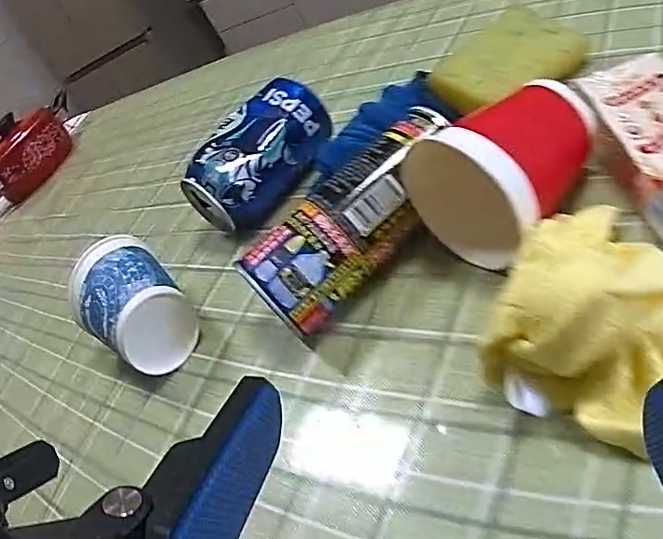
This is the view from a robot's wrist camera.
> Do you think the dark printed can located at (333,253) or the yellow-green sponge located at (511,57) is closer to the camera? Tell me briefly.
The dark printed can is nearer.
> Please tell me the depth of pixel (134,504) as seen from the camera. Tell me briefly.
Roughly 77 millimeters.
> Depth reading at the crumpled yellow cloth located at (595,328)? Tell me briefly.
The camera is 166 millimeters from the crumpled yellow cloth located at (595,328).
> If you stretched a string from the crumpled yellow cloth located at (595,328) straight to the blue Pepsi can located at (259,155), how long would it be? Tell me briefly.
Close to 265 millimeters.
